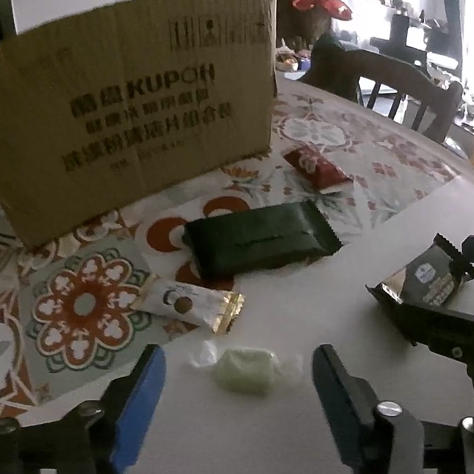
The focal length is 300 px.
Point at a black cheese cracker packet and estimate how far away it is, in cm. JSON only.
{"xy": [441, 269], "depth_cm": 15.9}
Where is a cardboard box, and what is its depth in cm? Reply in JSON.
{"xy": [97, 109], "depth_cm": 15.6}
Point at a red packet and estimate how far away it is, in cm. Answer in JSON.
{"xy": [311, 165], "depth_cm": 22.7}
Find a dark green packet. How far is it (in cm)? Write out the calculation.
Pixel: (276, 236)
Edges: (192, 252), (329, 225)
Size in the image = √((329 - 192)² + (252 - 225)²) = 140 px
True size ≈ 8.7 cm
Distance = focal length · true size / size in the image = 300 · 8.7 / 140 = 18.6 cm
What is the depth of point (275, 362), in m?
0.131
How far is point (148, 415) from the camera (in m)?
0.089
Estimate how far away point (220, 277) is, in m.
0.170
